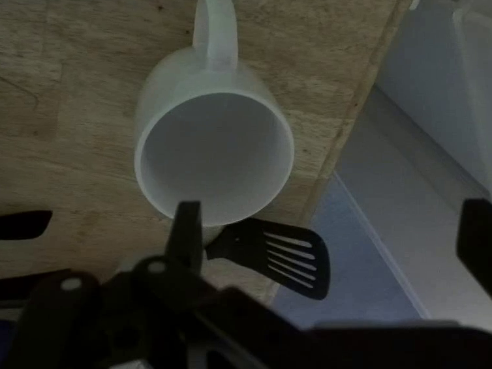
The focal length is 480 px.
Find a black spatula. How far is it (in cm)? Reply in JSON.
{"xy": [277, 249], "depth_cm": 42.9}
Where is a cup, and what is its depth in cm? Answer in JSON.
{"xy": [216, 150], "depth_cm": 33.0}
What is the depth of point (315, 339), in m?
0.08
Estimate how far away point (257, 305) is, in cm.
9.3
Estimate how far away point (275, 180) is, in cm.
29.1
